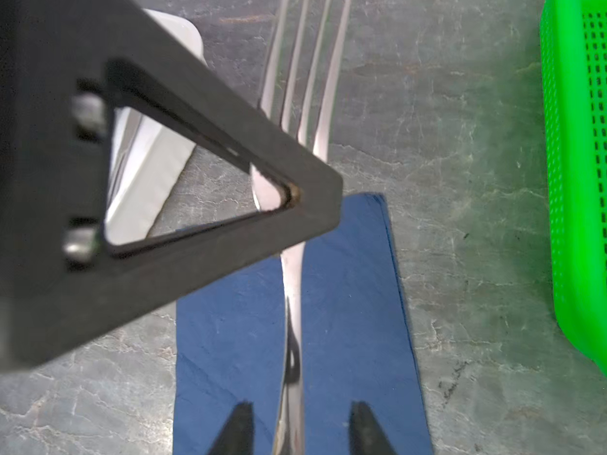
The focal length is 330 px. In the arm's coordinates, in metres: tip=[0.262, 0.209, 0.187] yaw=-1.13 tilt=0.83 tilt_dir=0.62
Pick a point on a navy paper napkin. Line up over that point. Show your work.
Navy paper napkin: at (361, 365)
Going straight down, the gripper lands at: (340, 381)
Gap right in the picture ≈ 0.017 m
Gap up in the picture ≈ 0.011 m
Picture right, in the arm's axes = (cos(yaw), sin(yaw)) = (cos(-1.13), sin(-1.13)) = (0.427, -0.904)
Picture up, in the arm's axes = (-sin(yaw), cos(yaw)) = (0.904, 0.427)
Move = gap right * picture right + gap up * picture up = 0.017 * (0.427, -0.904) + 0.011 * (0.904, 0.427) = (0.017, -0.011) m
New position = tip + move = (0.262, 0.209) + (0.017, -0.011) = (0.279, 0.198) m
Length of the move = sqrt(0.017^2 + (-0.011)^2) = 0.02025 m
Lined up before moving (within 0.02 m)? 0.02025 >= 0.02, so no
